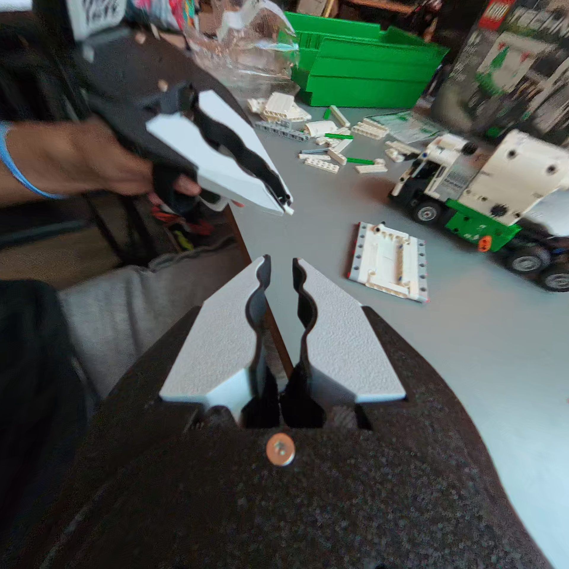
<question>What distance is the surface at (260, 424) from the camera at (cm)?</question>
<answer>16.4 centimetres</answer>
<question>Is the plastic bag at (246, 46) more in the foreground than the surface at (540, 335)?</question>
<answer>no</answer>
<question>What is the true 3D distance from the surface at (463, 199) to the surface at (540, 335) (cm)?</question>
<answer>14.6 centimetres</answer>
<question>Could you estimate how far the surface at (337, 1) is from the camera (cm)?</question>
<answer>390.9 centimetres</answer>
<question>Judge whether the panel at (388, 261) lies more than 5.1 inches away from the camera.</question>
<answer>yes</answer>
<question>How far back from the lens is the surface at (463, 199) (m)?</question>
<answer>0.249 metres</answer>
